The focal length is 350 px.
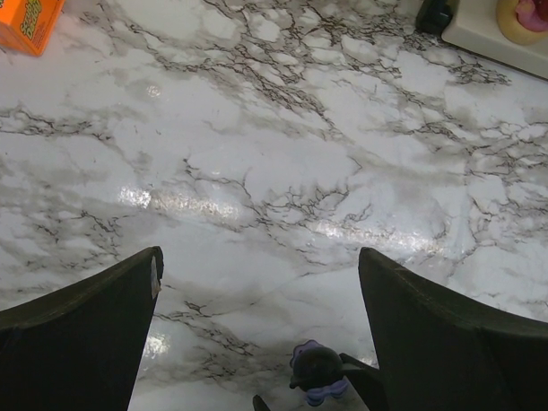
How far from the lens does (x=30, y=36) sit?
27.7 centimetres

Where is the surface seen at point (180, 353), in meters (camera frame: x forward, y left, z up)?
(0.281, 0.076, -0.120)

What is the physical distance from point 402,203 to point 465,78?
15.1 centimetres

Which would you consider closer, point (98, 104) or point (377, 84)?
point (98, 104)

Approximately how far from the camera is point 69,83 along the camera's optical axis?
29.6 centimetres

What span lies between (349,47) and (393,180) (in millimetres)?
137

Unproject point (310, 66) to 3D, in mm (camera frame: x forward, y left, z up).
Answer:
(333, -35, 131)

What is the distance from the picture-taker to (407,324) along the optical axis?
9.5 cm

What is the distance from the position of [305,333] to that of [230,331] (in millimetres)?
64

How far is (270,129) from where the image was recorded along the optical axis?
0.32m

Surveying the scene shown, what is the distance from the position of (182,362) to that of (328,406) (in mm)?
130

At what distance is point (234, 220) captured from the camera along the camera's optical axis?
11.91 inches

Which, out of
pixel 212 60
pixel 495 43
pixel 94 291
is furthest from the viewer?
pixel 495 43

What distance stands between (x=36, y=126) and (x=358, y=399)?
35.6 cm

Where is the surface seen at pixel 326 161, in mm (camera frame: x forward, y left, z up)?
(323, -48, 40)

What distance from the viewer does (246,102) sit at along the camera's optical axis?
0.32m

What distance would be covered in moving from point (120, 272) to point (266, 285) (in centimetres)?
19.6

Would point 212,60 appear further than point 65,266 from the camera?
Yes

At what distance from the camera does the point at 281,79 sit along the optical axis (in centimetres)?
32.7

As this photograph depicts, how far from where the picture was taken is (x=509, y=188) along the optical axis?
350mm

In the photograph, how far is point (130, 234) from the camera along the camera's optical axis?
287 mm

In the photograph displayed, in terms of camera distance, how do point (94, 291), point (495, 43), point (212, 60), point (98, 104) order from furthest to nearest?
point (495, 43) > point (212, 60) > point (98, 104) > point (94, 291)

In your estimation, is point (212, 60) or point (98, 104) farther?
point (212, 60)
